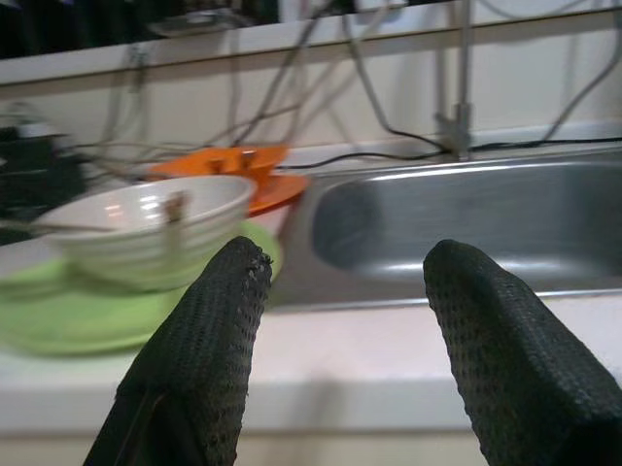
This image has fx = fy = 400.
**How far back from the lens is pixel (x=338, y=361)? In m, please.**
0.223 m.

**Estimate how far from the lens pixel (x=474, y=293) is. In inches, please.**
3.0 in.

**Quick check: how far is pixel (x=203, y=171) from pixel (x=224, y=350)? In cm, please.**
56.2 cm.

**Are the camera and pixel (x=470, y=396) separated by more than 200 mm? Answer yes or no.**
No.

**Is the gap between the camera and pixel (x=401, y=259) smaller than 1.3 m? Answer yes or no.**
Yes.

